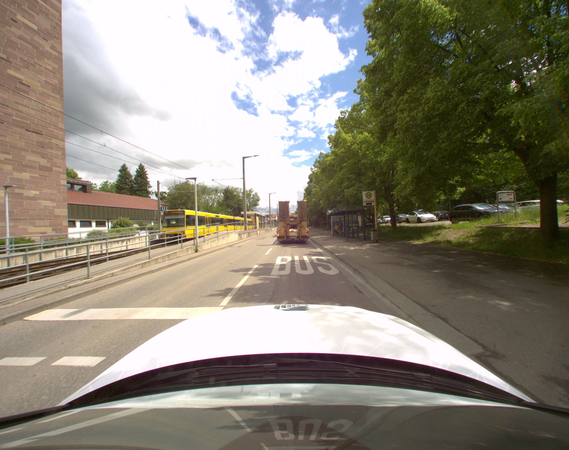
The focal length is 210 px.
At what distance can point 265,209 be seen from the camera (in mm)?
45454

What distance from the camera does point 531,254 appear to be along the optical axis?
676cm

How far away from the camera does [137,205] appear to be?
3344 cm

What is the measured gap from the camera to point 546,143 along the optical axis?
3364 mm

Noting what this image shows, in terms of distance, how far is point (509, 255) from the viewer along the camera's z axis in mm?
7187

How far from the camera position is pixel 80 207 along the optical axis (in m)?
24.1

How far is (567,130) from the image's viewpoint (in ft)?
10.4

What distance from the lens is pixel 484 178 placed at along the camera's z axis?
10290 mm

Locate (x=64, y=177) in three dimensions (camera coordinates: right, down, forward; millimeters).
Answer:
(-21364, -4369, 20277)

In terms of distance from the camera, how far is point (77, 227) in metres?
24.1

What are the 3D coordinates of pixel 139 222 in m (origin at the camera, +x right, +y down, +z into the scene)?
(-18.94, -0.22, 27.04)

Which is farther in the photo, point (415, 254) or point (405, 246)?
point (405, 246)

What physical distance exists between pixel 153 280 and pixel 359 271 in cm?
589

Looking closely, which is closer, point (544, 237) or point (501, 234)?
point (544, 237)

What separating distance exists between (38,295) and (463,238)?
15780mm

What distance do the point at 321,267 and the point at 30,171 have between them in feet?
85.5

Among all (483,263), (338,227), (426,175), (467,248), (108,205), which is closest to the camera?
(483,263)

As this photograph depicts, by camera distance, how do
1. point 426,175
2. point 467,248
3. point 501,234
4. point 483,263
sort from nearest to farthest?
point 483,263
point 426,175
point 467,248
point 501,234

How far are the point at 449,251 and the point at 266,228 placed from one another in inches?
1424

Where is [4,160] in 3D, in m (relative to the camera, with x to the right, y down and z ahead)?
(-22.33, -4.93, 16.74)

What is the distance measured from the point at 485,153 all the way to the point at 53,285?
38.2 ft

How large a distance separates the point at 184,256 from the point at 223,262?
2.55 metres

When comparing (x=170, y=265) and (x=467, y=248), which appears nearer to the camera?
(x=170, y=265)
